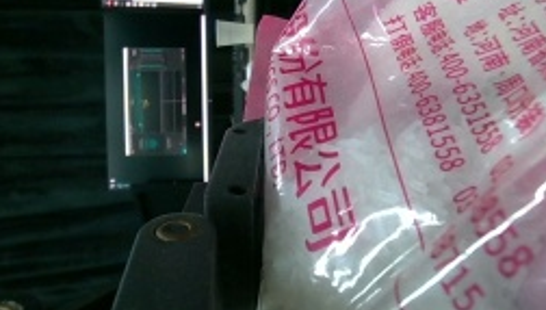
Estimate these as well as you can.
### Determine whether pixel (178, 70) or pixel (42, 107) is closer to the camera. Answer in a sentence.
Pixel (178, 70) sits closer.

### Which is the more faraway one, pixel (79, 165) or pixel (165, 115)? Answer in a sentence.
That would be pixel (79, 165).

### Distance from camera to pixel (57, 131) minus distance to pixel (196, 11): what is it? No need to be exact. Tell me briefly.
Just about 31 centimetres.

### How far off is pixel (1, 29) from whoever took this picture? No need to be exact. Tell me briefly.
181 centimetres or so.

